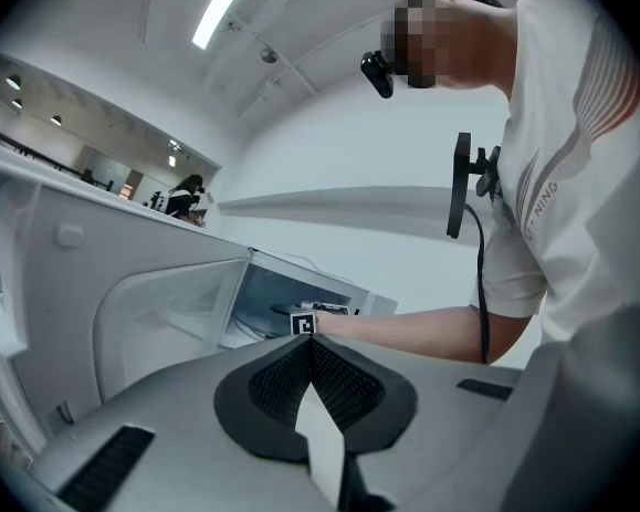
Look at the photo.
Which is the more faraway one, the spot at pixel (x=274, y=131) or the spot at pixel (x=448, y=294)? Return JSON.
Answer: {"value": "spot at pixel (x=274, y=131)"}
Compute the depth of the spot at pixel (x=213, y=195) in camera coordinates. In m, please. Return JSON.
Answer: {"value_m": 2.5}
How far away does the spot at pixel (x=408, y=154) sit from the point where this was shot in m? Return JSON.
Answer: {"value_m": 0.7}
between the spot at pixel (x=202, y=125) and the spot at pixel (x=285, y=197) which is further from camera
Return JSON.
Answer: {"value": "spot at pixel (x=202, y=125)"}
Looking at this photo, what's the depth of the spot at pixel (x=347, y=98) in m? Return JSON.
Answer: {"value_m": 1.1}
